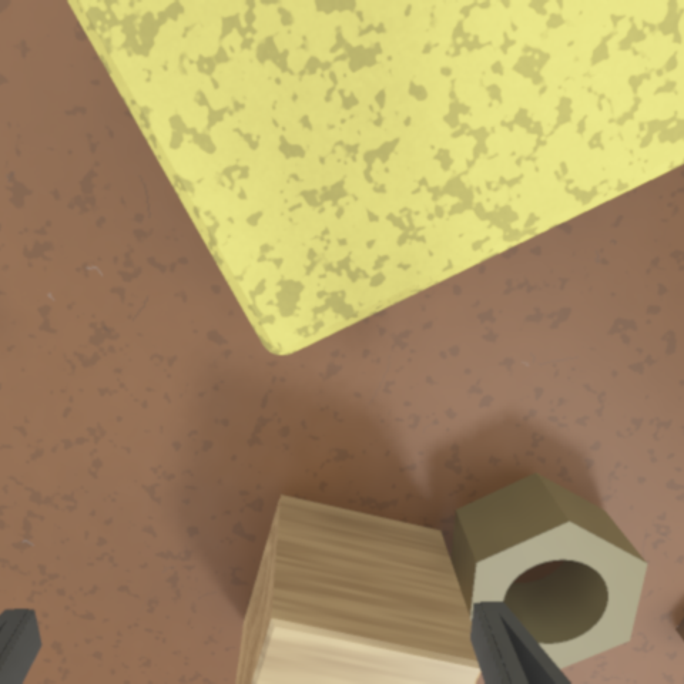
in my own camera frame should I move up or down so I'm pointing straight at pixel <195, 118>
Up
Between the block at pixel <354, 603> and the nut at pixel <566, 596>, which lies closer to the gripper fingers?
The block
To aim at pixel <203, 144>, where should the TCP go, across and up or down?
Left by 0.6 cm, up by 8.0 cm
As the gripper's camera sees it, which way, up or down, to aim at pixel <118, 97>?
Up
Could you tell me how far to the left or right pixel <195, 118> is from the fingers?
Left by 0.7 cm
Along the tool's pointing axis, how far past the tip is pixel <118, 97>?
4.8 cm
